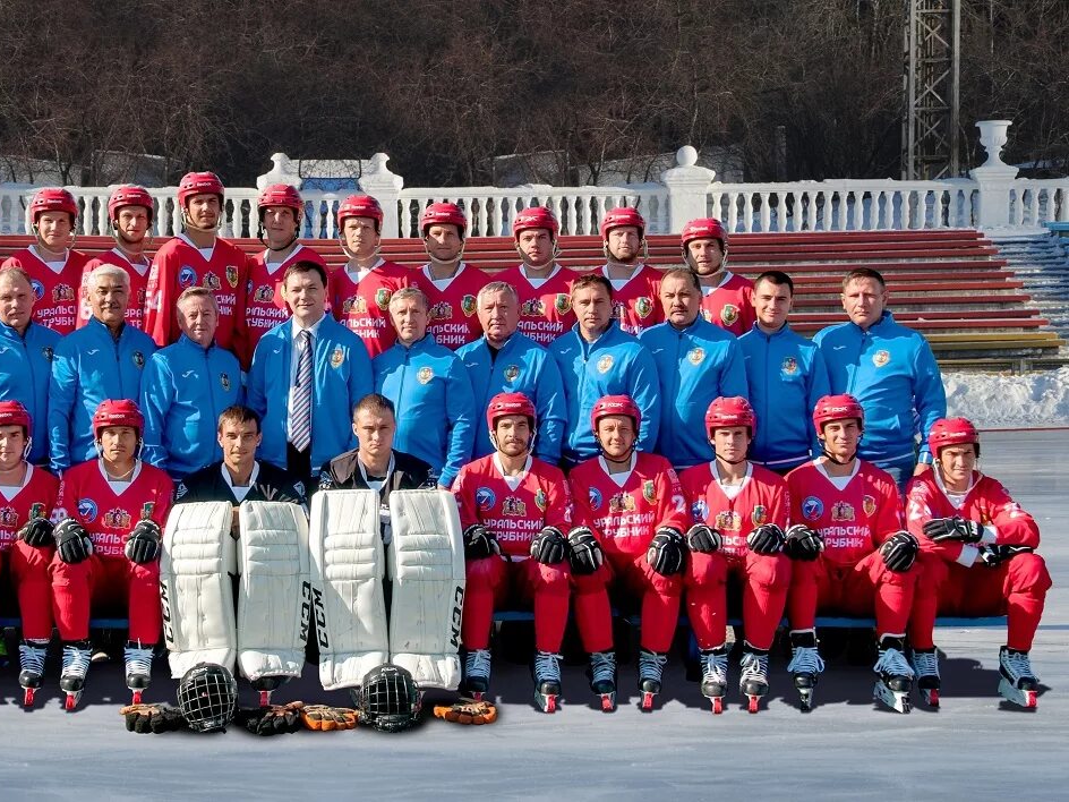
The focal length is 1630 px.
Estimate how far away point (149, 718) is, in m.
5.371
